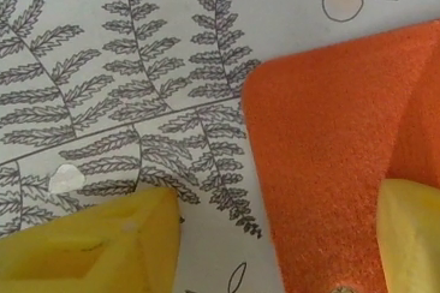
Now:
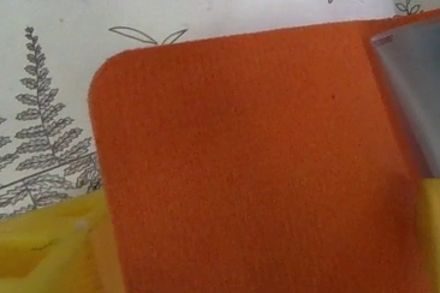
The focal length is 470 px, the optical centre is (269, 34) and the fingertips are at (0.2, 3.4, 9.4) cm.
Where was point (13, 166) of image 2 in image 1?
[185, 91]
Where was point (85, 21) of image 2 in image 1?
out of view
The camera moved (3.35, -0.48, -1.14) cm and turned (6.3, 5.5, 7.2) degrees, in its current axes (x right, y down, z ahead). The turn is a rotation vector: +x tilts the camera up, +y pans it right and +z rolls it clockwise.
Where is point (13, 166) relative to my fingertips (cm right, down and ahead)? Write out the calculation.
Same point in image 1: (185, 91)
Lens distortion: small
Corrected for the turn = (185, 91) rotated by (-6.3, -5.5, -7.2) degrees = (147, 160)
Shift in x = 147 − 13 = 134 px
Pixels from centre = 147 − 269 = -122 px
Depth = (focal length × move right − pixels from centre × move ahead) / shift = (470 × 3.35 − (-122) × (-1.14)) / 134 = (1574.5 − 139.08) / 134 = 1435.42 / 134 = 10.7 cm
Right of the camera = (x − centre x) × depth / focal length = (13 − 269) × 10.7 / 470 = -5.8 cm
Down from the camera = (y − centre y) × depth / focal length = (166 − 34) × 10.7 / 470 = 3.0 cm
From the fingertips = (right, down, depth) − fingertips = (-5.8, 3.0, 10.7) − (0.2, 3.4, 9.4) = (-6.0, -0.4, 1.3) cm
If I closed now, would that point be between the fingertips? no
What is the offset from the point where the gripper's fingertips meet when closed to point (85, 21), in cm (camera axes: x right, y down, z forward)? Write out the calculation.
Same point in image 1: out of view, so can't triangulate
Depth by eye ≈ 11.2 cm
Right of the camera = (x − centre x) × depth / focal length = (85 − 269) × 11.2 / 470 = -4.4 cm
Down from the camera = (y − centre y) × depth / focal length = (21 − 34) × 11.2 / 470 = -0.3 cm
From the fingertips = (right, down, depth) − fingertips = (-4.4, -0.3, 11.2) − (0.2, 3.4, 9.4) = (-4.6, -3.7, 1.8) cm
If I closed now, would that point be between the fingertips? no
